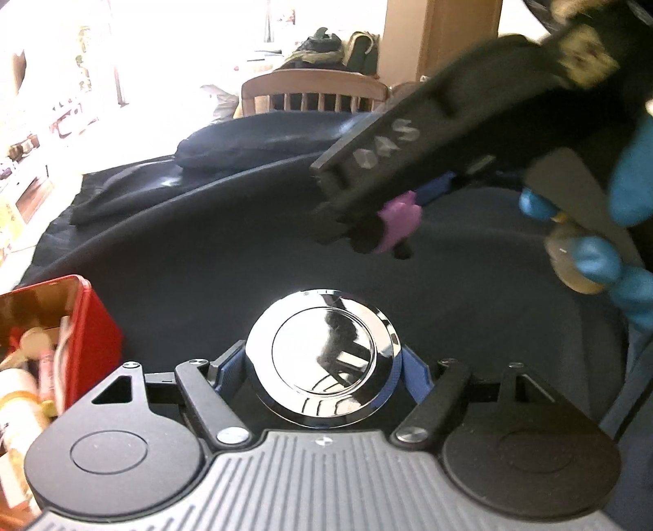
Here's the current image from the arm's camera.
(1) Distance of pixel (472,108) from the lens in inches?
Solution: Its depth is about 2.5 inches.
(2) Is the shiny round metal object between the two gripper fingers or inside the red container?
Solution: Between
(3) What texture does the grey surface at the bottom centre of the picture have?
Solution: Parallel raised ridges
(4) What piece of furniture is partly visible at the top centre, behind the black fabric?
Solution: Chair
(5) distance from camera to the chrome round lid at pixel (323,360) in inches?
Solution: Around 5.2 inches.
